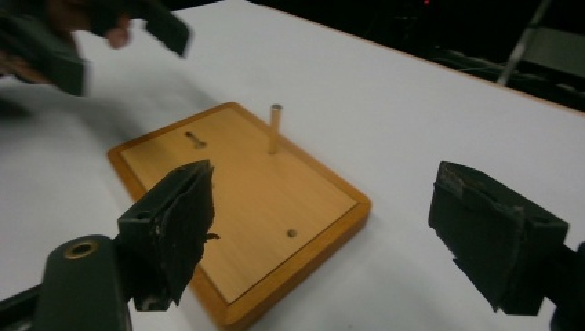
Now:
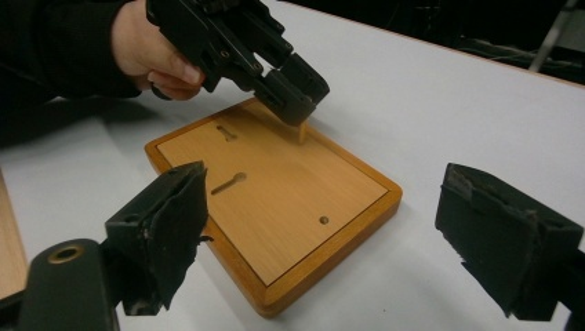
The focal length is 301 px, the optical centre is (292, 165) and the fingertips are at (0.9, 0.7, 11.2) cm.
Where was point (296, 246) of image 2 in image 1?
[261, 261]
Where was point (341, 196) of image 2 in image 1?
[310, 208]
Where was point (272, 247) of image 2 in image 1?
[236, 262]
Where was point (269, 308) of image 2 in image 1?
[231, 327]
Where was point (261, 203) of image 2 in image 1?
[227, 215]
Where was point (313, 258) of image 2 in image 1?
[279, 273]
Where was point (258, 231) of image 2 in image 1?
[223, 244]
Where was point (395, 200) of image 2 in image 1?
[364, 213]
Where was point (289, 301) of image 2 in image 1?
[251, 319]
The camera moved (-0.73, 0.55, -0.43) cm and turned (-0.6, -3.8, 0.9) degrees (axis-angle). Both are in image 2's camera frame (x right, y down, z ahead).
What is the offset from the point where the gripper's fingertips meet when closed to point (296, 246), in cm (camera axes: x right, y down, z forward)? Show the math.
Same point in image 1: (261, 261)
Lens distortion: small
With the camera's turn undone = (261, 261) rotated by (0.6, 3.8, -0.9) degrees = (283, 257)
Parallax in x = 283 − 296 = -13 px
Pixels from centre = 283 − 292 = -9 px
Depth = (focal length × move right − pixels from centre × move ahead) ÷ parallax = (301 × (-0.73) − (-9) × (-0.43)) ÷ (-13) = (-219.73 − 3.87) ÷ (-13) = -223.6 ÷ (-13) = 17.2 cm
Right of the camera = (x − centre x) × depth ÷ focal length = (296 − 292) × 17.2 ÷ 301 = 0.2 cm
Down from the camera = (y − centre y) × depth ÷ focal length = (246 − 165) × 17.2 ÷ 301 = 4.6 cm
Offset = (right, down, depth) − fingertips = (0.2, 4.6, 17.2) − (0.9, 0.7, 11.2) = (-0.7, 3.9, 6.0) cm
Between the fingers? no
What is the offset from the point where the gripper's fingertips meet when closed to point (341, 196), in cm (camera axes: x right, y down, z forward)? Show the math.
Same point in image 1: (310, 208)
Lens distortion: small
With the camera's turn undone = (310, 208) rotated by (0.6, 3.8, -0.9) degrees = (331, 205)
Parallax in x = 331 − 341 = -10 px
Pixels from centre = 331 − 292 = 39 px
Depth = (focal length × move right − pixels from centre × move ahead) ÷ parallax = (301 × (-0.73) − 39 × (-0.43)) ÷ (-10) = (-219.73 − (-16.77)) ÷ (-10) = -202.96 ÷ (-10) = 20.3 cm
Right of the camera = (x − centre x) × depth ÷ focal length = (341 − 292) × 20.3 ÷ 301 = 3.3 cm
Down from the camera = (y − centre y) × depth ÷ focal length = (196 − 165) × 20.3 ÷ 301 = 2.1 cm
Offset = (right, down, depth) − fingertips = (3.3, 2.1, 20.3) − (0.9, 0.7, 11.2) = (2.4, 1.4, 9.1) cm
Between the fingers? no
